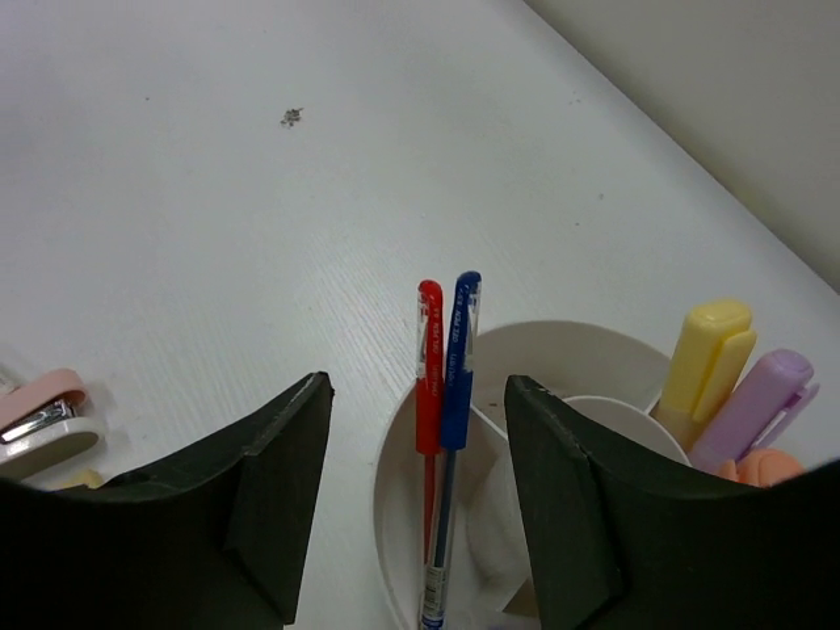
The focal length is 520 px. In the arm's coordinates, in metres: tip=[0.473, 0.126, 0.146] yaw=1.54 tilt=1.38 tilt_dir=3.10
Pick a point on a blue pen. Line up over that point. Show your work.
Blue pen: pixel (458, 356)
Spot straight below the gripper: (405, 439)
Error right in the image ≈ 0.017 m
Error up in the image ≈ 0.023 m
Image right, in the arm's axes = (cos(yaw), sin(yaw)) = (cos(1.54), sin(1.54)) = (0.031, 1.000)
Image up, in the arm's axes = (-sin(yaw), cos(yaw)) = (-1.000, 0.031)
Move = error right × image right + error up × image up = 0.017 × (0.031, 1.000) + 0.023 × (-1.000, 0.031) = (-0.022, 0.018) m
Goal = tip + move = (0.473, 0.126) + (-0.022, 0.018) = (0.451, 0.144) m
Distance to move = √((-0.022)² + 0.018²) = 0.028 m
Already lined up (within 0.02 m)? 0.028 ≥ 0.02, so no
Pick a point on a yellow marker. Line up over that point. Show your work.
Yellow marker: pixel (705, 356)
Spot straight below the gripper: (405, 439)
Error right in the image ≈ 0.099 m
Error up in the image ≈ 0.019 m
Image right, in the arm's axes = (cos(yaw), sin(yaw)) = (cos(1.54), sin(1.54)) = (0.031, 1.000)
Image up, in the arm's axes = (-sin(yaw), cos(yaw)) = (-1.000, 0.031)
Move = error right × image right + error up × image up = 0.099 × (0.031, 1.000) + 0.019 × (-1.000, 0.031) = (-0.016, 0.100) m
Goal = tip + move = (0.473, 0.126) + (-0.016, 0.100) = (0.457, 0.226) m
Distance to move = √((-0.016)² + 0.100²) = 0.101 m
Already lined up (within 0.02 m)? 0.101 ≥ 0.02, so no
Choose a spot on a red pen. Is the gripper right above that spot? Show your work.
Red pen: pixel (429, 356)
Spot straight below the gripper: (405, 439)
Error right in the image ≈ 0.007 m
Error up in the image ≈ 0.023 m
Image right, in the arm's axes = (cos(yaw), sin(yaw)) = (cos(1.54), sin(1.54)) = (0.031, 1.000)
Image up, in the arm's axes = (-sin(yaw), cos(yaw)) = (-1.000, 0.031)
Move = error right × image right + error up × image up = 0.007 × (0.031, 1.000) + 0.023 × (-1.000, 0.031) = (-0.023, 0.008) m
Goal = tip + move = (0.473, 0.126) + (-0.023, 0.008) = (0.450, 0.134) m
Distance to move = √((-0.023)² + 0.008²) = 0.024 m
Lined up (within 0.02 m)? 0.024 ≥ 0.02, so no
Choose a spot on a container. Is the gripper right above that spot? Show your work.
Container: pixel (578, 335)
Spot straight below the gripper: (405, 439)
Error right in the image ≈ 0.072 m
Error up in the image ≈ 0.045 m
Image right, in the arm's axes = (cos(yaw), sin(yaw)) = (cos(1.54), sin(1.54)) = (0.031, 1.000)
Image up, in the arm's axes = (-sin(yaw), cos(yaw)) = (-1.000, 0.031)
Move = error right × image right + error up × image up = 0.072 × (0.031, 1.000) + 0.045 × (-1.000, 0.031) = (-0.043, 0.073) m
Goal = tip + move = (0.473, 0.126) + (-0.043, 0.073) = (0.430, 0.199) m
Distance to move = √((-0.043)² + 0.073²) = 0.085 m
Lined up (within 0.02 m)? 0.085 ≥ 0.02, so no
